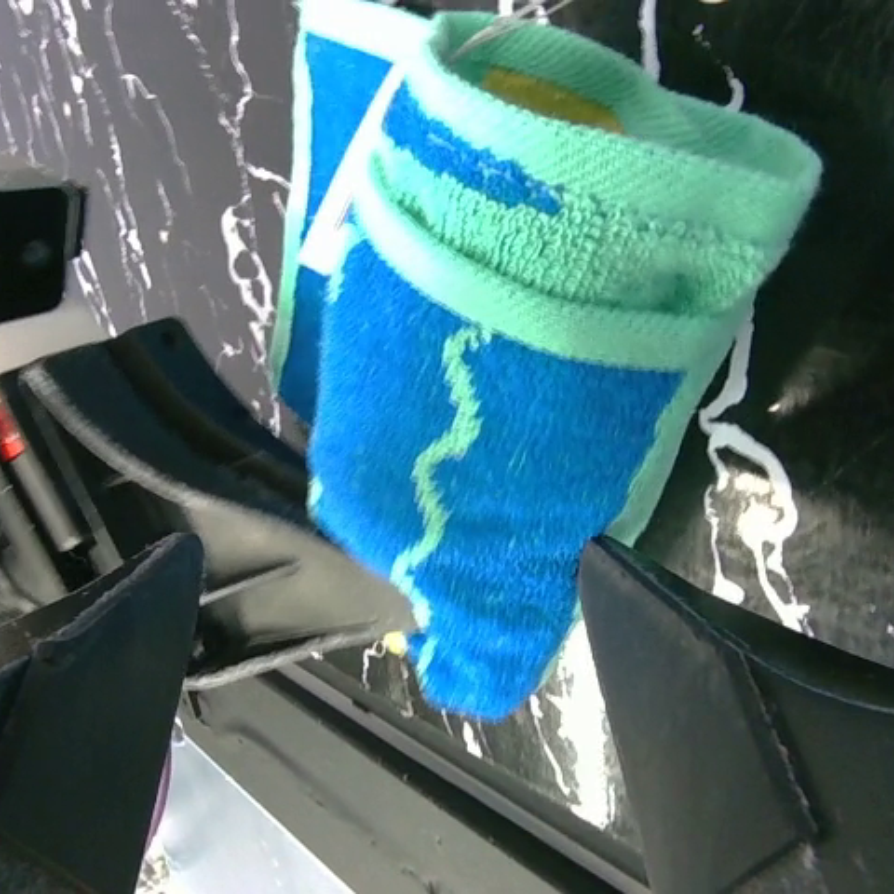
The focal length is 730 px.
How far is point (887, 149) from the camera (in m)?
0.116
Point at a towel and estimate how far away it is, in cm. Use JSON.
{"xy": [568, 231], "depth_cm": 10.3}
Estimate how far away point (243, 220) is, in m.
0.260
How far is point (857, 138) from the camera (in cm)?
11.9
